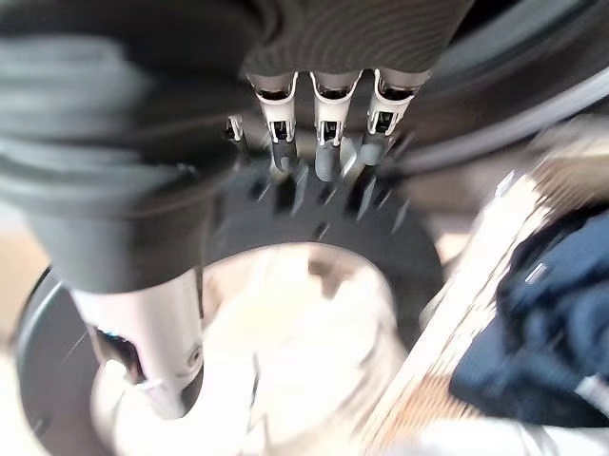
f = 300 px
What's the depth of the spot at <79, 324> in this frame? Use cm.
About 22.0 cm
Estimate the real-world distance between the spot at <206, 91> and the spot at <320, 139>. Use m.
About 0.118 m
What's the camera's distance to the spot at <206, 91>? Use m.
About 0.053 m
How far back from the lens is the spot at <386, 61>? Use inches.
About 3.2 in
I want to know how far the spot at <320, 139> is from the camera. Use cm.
About 16.3 cm
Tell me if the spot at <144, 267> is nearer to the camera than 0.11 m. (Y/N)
Y
